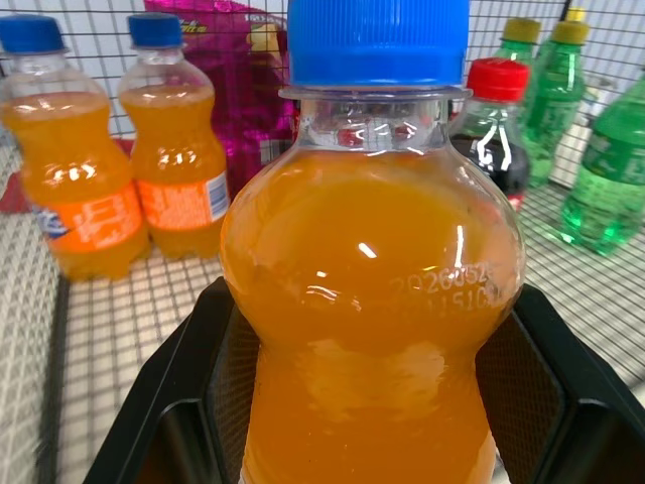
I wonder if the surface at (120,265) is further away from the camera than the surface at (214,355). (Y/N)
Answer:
Y
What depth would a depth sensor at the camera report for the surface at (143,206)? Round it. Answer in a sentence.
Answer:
I'd say 29 cm.
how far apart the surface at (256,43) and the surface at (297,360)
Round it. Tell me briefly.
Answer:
About 34 cm.
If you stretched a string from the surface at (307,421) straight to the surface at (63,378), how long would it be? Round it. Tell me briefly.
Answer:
roughly 21 cm
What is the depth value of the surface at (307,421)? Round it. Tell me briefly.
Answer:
8 cm, roughly.
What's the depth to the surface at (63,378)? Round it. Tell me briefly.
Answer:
About 22 cm.
